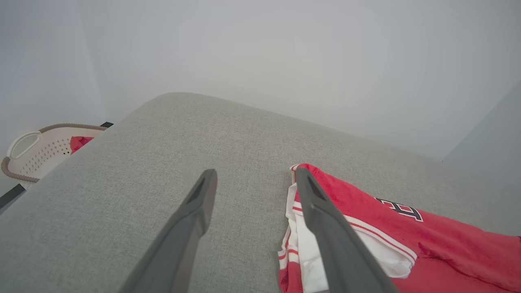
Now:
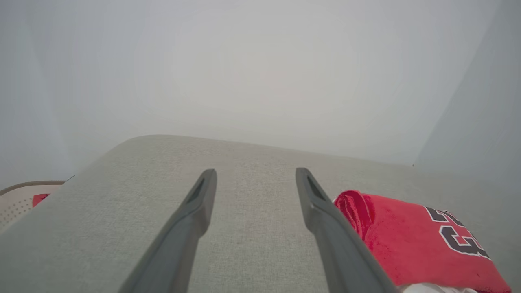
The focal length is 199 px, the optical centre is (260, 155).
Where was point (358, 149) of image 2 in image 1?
[390, 134]
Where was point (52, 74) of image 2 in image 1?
[90, 17]
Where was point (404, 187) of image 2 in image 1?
[435, 183]
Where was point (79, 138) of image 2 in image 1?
[113, 86]
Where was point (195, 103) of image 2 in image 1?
[229, 63]
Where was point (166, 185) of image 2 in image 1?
[202, 146]
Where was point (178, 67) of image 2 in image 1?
[217, 23]
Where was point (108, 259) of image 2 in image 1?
[150, 207]
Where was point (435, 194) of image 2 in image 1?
[465, 195]
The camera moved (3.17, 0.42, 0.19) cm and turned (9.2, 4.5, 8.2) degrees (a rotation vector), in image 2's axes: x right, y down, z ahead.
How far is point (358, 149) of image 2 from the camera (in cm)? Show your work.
Same point in image 1: (390, 134)
Lens distortion: small
Corrected for the turn = (390, 134) rotated by (-9.2, -4.5, -8.2) degrees = (366, 150)
Parallax in x = 366 - 358 = 8 px, too small to triangulate
Depth ~ 75.4 cm
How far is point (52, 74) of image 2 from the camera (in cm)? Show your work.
Same point in image 1: (90, 17)
Lens distortion: too large to triangulate
Depth ~ 61.6 cm
